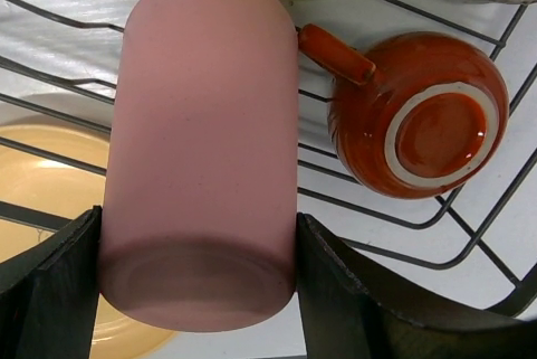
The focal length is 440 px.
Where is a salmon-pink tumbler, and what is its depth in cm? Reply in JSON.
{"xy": [204, 143], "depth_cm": 12.4}
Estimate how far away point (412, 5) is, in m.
0.246
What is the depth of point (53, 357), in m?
0.096
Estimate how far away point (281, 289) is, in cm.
12.8
